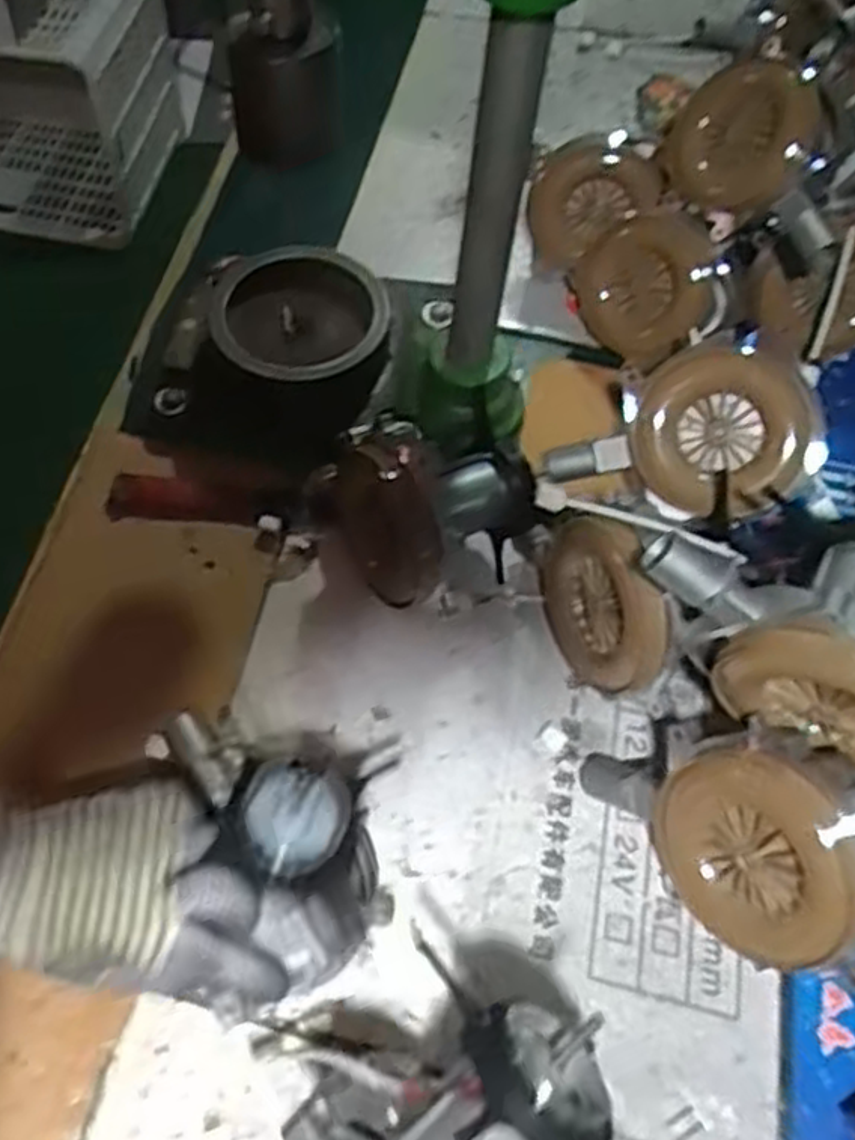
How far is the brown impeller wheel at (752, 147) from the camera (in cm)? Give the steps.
Opposite edges: (664, 139), (820, 139)
Real size ≈ 10.2 cm
Size in pixels = 820 − 664 = 156 px
Focal length ≈ 980 px
Depth = focal length × real size / size in pixels = 980 × 10.2 / 156 = 64.1 cm
